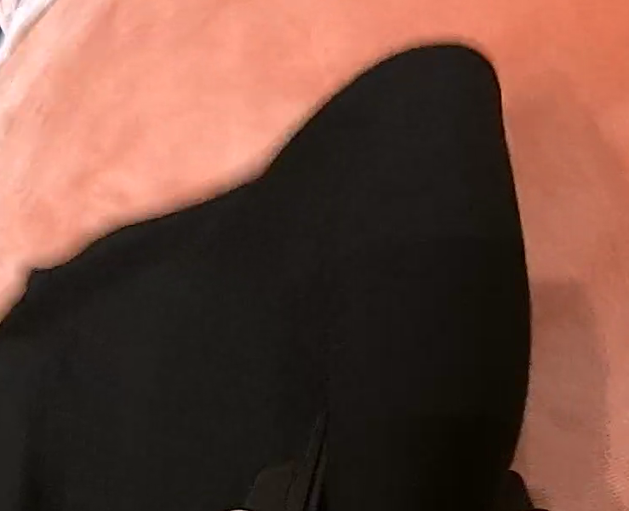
Q1. how much further back is point x=162, y=29 compared to point x=173, y=110
A1. ~0.072 metres

Q2. how much further back is point x=157, y=86 compared to point x=328, y=498
A2. ~0.263 metres

Q3. how much further back is point x=601, y=186 compared to point x=550, y=498
A3. ~0.020 metres

Q4. Tell me how far into the scene point x=597, y=302 sits, measured from the camera.
A4. ~0.136 metres

